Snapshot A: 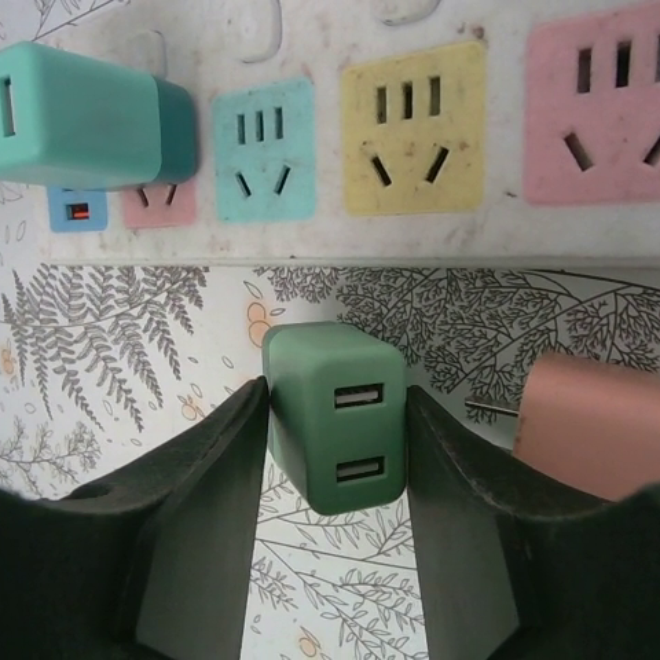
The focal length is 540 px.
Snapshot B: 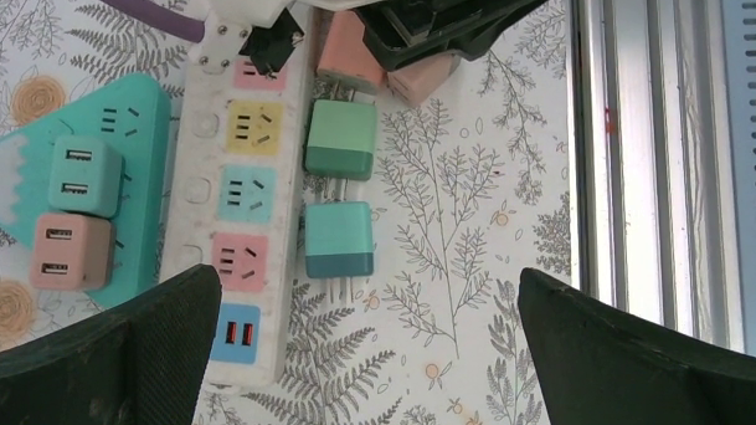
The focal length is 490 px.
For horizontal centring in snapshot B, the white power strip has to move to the right.
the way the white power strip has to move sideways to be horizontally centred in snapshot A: right.
